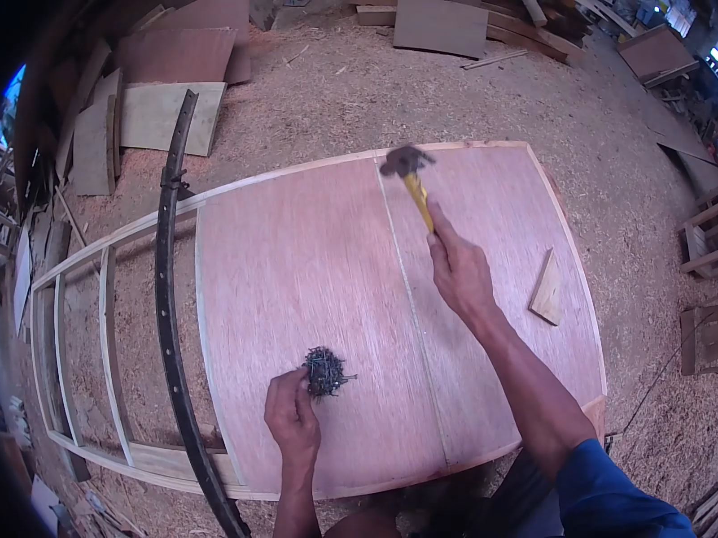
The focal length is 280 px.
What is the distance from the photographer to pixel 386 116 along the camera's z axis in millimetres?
788

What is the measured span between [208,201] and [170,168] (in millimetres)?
142

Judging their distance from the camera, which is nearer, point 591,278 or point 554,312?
point 554,312

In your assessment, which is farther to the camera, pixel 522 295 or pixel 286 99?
pixel 286 99

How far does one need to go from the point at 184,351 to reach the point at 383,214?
0.657 m

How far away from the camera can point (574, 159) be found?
2.475 ft

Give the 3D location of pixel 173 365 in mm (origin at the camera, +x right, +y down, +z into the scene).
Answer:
(-372, 185, 429)

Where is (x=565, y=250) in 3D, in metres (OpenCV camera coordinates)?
(0.475, -0.048, 0.508)

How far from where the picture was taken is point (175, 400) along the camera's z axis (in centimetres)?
40.6

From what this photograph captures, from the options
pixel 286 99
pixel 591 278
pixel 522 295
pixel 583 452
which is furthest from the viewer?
pixel 286 99

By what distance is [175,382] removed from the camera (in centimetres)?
42.3

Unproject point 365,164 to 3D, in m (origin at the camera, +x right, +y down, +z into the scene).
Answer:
(0.011, -0.229, 0.574)

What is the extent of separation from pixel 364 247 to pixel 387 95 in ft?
2.076

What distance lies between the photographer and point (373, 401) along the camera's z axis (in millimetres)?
449

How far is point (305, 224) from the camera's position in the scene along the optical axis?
54.2 cm

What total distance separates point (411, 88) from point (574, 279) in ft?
2.667

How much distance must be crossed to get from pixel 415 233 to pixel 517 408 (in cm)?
36.8

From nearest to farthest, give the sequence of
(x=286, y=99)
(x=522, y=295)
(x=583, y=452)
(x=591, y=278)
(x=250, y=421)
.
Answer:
(x=583, y=452)
(x=250, y=421)
(x=522, y=295)
(x=591, y=278)
(x=286, y=99)

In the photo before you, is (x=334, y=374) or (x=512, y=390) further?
(x=334, y=374)

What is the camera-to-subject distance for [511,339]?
1.033ft

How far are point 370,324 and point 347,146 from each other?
1.785 feet

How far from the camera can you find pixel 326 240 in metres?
0.532

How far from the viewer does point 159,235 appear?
1.544 feet
